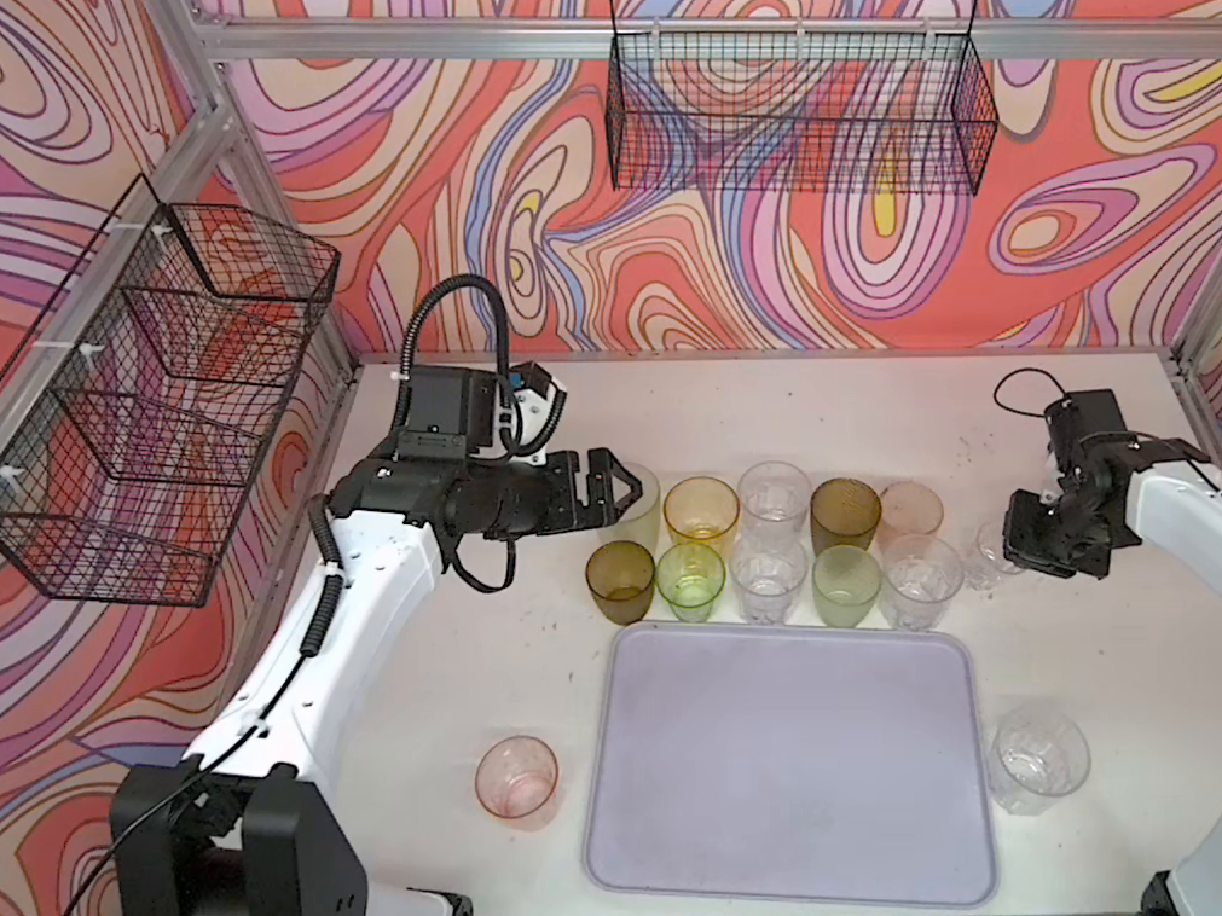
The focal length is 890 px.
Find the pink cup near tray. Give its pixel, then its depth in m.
(517, 777), 0.863 m
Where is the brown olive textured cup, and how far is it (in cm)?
(844, 509), 99.7 cm
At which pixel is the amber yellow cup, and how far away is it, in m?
(696, 510), 0.988 m
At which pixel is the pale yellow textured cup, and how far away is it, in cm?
(644, 523), 94.3 cm
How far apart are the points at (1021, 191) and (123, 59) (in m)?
0.96
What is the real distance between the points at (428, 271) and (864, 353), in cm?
60.3
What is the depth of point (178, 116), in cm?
91.0
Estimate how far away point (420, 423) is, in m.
0.64
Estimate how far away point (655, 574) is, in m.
0.93
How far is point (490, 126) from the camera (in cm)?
100.9
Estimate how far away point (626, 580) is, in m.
0.99
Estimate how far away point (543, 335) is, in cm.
123.7
